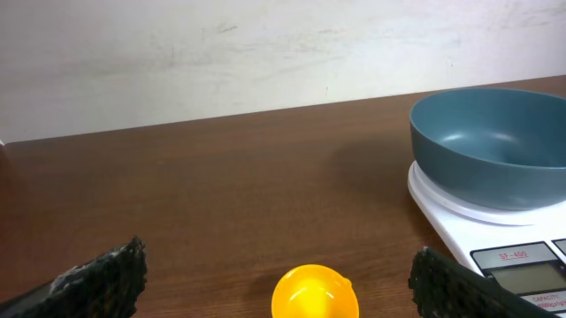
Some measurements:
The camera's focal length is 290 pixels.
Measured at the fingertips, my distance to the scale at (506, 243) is 25.6 centimeters.
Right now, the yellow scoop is 16.2 centimeters from the gripper tips.
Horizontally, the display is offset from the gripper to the right.
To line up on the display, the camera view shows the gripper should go down.
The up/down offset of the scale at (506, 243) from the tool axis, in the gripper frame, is 10.5 centimeters down.
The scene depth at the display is 22.7 centimeters.
